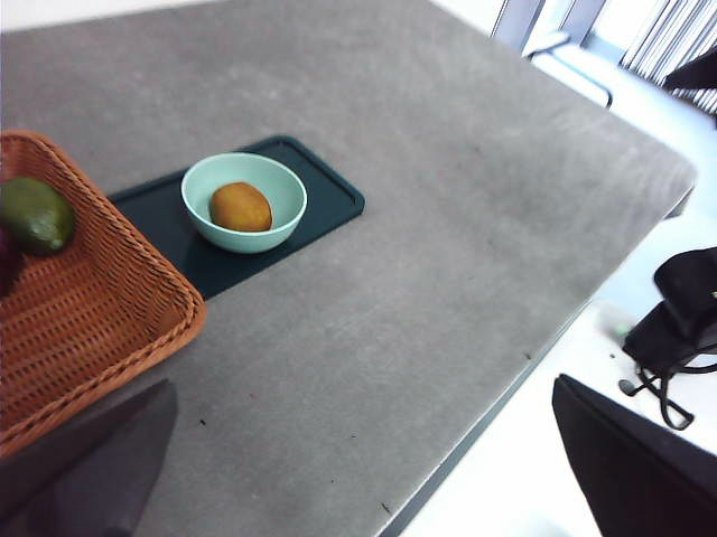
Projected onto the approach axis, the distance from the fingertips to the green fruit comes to 308 mm.
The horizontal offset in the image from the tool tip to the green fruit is 274 mm left.
